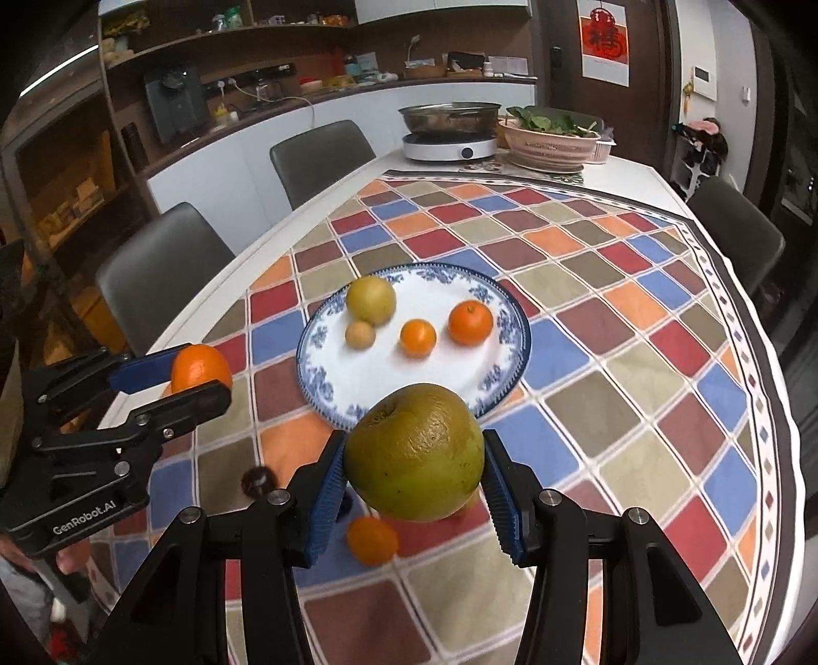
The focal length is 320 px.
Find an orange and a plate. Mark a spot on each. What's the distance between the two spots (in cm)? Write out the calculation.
Orange: pixel (370, 538), depth ≈ 16.3 cm
Plate: pixel (342, 382), depth ≈ 26.8 cm
Difference in the image plane ≈ 9.2 cm
Depth difference = 26.8 - 16.3 = 10.5 cm
Distance = √(difference in the image plane² + depth difference²) = √(9.2² + 10.5²) = 14.0 cm
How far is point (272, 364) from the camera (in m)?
0.302
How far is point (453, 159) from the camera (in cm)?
63.3
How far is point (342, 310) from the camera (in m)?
0.327
